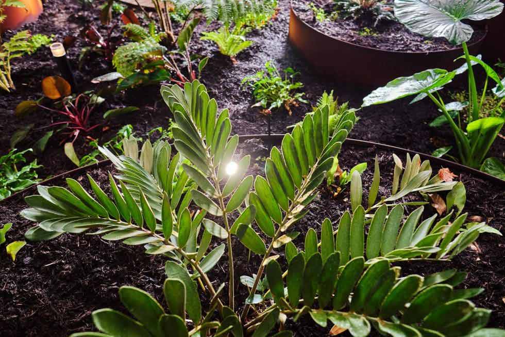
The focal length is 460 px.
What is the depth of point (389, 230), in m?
0.864
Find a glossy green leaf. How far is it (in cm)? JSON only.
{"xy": [409, 84], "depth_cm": 134.3}
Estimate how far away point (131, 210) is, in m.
0.852
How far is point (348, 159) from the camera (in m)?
1.417
